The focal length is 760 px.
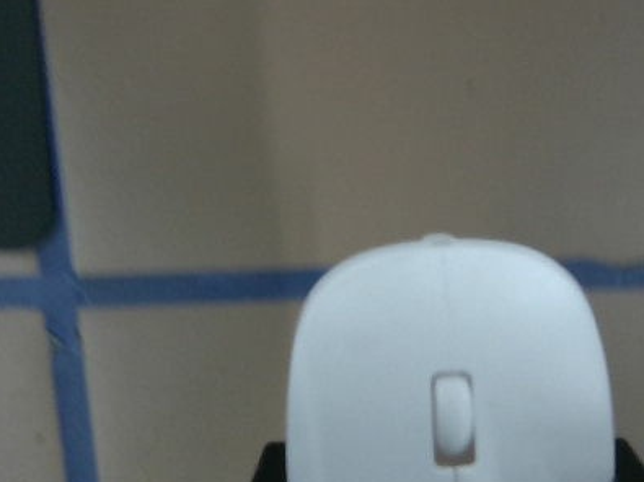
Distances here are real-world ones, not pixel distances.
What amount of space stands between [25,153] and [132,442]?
92 mm

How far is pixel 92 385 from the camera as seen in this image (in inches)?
9.25

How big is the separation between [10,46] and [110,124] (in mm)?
32

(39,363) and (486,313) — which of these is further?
(39,363)

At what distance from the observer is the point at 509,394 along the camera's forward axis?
0.436ft

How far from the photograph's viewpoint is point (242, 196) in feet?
0.717

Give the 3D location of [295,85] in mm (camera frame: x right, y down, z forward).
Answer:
(-7, -43, 210)

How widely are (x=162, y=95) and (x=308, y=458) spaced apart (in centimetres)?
11.7

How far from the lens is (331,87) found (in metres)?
0.210

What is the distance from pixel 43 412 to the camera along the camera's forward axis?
0.238 m

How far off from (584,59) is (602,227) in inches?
1.93

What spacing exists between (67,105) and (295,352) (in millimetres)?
116

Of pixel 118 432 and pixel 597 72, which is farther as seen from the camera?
pixel 118 432

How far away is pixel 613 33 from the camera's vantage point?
0.203 meters

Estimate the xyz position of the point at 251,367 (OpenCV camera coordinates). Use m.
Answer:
(-0.021, 0.038, 0.232)

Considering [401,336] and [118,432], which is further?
[118,432]

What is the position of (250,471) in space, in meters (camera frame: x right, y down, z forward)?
(-0.022, 0.071, 0.241)

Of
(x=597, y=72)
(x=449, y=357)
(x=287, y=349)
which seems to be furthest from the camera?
(x=287, y=349)

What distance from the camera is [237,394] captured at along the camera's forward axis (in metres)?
0.234

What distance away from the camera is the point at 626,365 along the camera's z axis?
0.227 metres

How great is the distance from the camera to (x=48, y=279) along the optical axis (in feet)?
0.744

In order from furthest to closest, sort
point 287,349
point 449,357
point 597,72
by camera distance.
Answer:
point 287,349
point 597,72
point 449,357

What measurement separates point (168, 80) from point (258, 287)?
0.210ft
